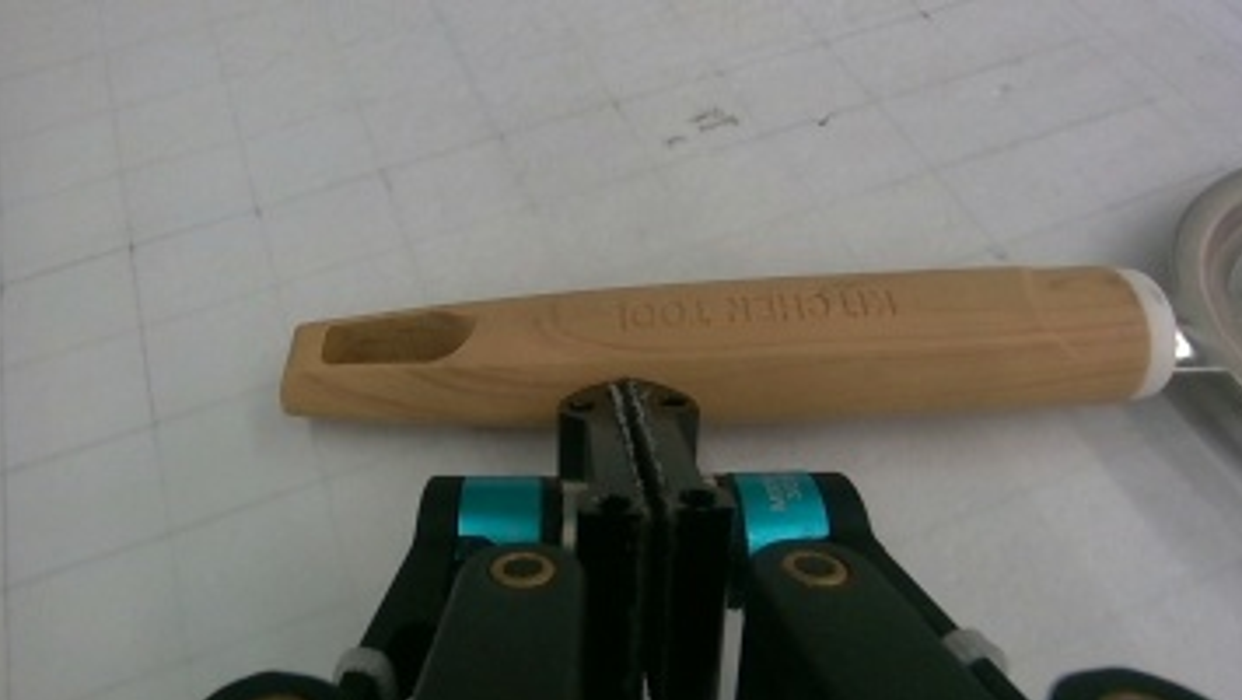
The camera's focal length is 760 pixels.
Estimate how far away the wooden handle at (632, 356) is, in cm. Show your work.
Actual size ~ 12.8 cm
Opposite edges: (283, 375), (1174, 328)
Apparent size = sqrt((1174 - 283)**2 + (375 - 328)**2) = 892 px
Depth = focal length * actual size / apparent size = 760 * 12.8 / 892 = 10.9 cm
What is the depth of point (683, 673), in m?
0.076
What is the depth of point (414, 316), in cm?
11.7
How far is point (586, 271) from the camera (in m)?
0.131
